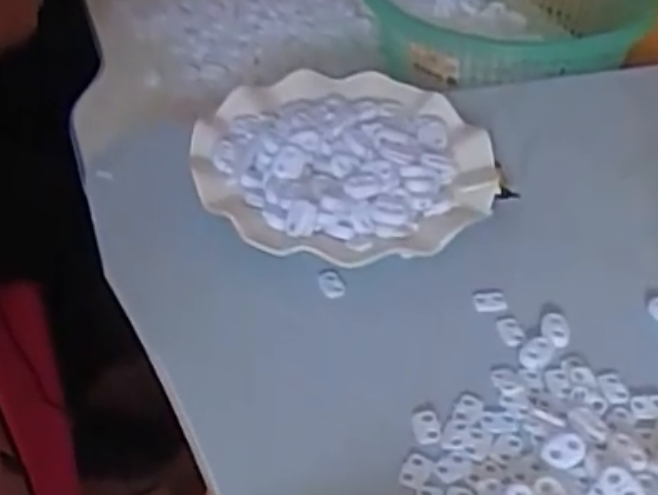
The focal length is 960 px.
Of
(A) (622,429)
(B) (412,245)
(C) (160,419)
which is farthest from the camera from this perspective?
(C) (160,419)

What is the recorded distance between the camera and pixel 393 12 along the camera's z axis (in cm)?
82.3

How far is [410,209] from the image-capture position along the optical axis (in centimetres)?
57.1

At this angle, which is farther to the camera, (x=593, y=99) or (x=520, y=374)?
(x=593, y=99)

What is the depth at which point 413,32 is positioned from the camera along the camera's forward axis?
2.630ft

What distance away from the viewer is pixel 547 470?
1.467ft

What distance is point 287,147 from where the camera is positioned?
1.950 ft

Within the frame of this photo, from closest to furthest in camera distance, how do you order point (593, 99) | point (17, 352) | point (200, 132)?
point (200, 132), point (593, 99), point (17, 352)

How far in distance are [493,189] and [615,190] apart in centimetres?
8.1

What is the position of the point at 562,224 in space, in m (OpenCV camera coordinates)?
(0.140, -0.014, 0.582)

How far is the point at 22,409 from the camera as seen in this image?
1.117 meters

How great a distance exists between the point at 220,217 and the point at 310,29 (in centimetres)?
41.9

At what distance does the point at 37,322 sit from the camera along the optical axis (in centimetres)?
110.0

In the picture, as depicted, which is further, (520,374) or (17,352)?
(17,352)

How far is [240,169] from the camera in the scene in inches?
23.41

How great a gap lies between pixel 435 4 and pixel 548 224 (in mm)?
411

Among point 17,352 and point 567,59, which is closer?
point 567,59

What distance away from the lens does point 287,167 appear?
587 mm

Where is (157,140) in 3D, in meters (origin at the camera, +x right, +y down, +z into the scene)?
(-0.112, -0.070, 0.626)

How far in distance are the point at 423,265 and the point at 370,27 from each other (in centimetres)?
44.7

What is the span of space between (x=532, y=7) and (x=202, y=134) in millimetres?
485

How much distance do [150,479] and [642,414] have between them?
36.91 inches

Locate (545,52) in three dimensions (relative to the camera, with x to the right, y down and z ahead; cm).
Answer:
(16.1, -14.5, 72.7)
